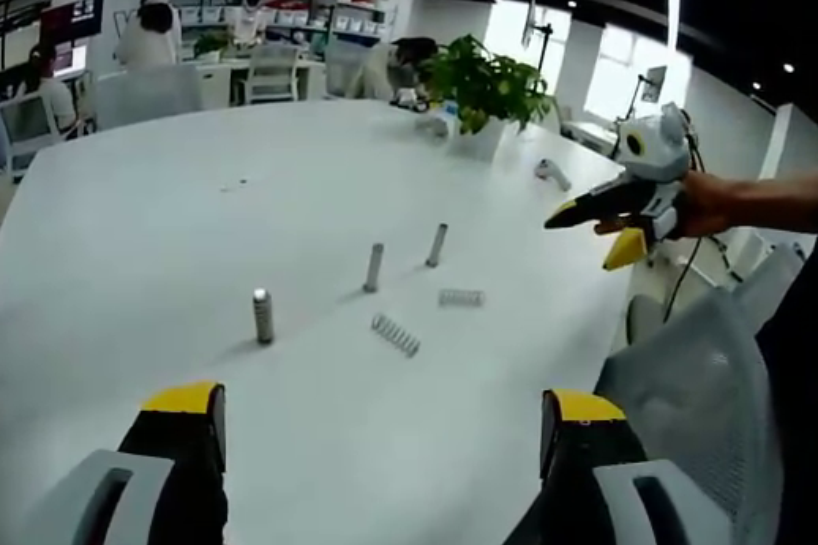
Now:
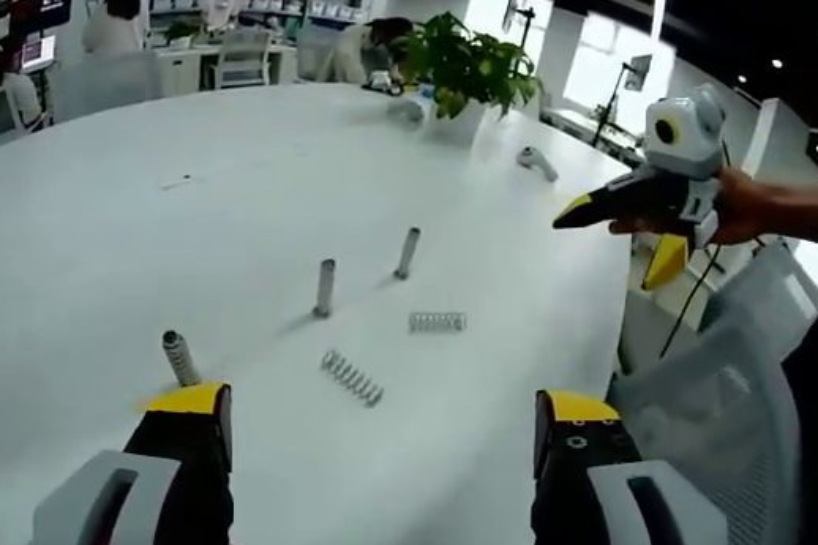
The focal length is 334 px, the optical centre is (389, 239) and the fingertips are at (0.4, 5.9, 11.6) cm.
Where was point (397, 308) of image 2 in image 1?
[429, 288]
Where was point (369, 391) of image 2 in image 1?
[409, 344]
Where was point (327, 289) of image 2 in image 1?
[375, 270]
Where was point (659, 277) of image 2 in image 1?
[616, 261]
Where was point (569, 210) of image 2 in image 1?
[558, 213]
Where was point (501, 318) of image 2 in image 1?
[516, 297]
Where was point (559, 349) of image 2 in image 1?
[565, 325]
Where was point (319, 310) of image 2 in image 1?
[368, 286]
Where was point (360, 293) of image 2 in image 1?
[398, 277]
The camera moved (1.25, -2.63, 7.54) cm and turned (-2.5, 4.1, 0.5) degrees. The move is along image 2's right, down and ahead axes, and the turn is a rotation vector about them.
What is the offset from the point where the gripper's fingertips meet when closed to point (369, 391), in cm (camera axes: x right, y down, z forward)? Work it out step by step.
Match in image 1: (409, 344)
Lens distortion: too large to triangulate
Estimated depth: about 23.1 cm
Right of the camera: about -1.5 cm
Down from the camera: about 11.4 cm
Offset = (right, down, depth) - fingertips = (-1.5, 11.4, 23.1) - (0.4, 5.9, 11.6) = (-1.9, 5.5, 11.5) cm
Between the fingers? no
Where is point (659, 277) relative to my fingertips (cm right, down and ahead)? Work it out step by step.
Match in image 1: (616, 261)
Lens distortion: too large to triangulate
Estimated depth: about 16.1 cm
Right of the camera: about 17.3 cm
Down from the camera: about 2.4 cm
Offset = (right, down, depth) - fingertips = (17.3, 2.4, 16.1) - (0.4, 5.9, 11.6) = (16.9, -3.5, 4.5) cm
Between the fingers? no
